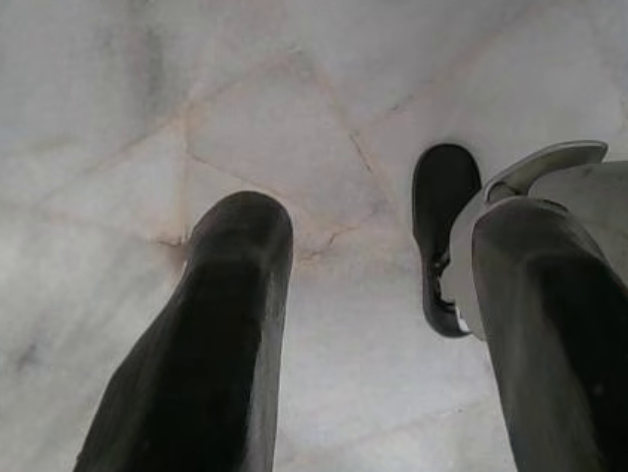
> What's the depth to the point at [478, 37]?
56.5 centimeters
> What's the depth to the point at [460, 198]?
57.9 centimeters
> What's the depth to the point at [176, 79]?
60.2 centimeters
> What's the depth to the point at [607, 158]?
57.5 centimeters
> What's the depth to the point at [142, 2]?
59.2 centimeters
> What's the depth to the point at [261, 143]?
60.4 centimeters
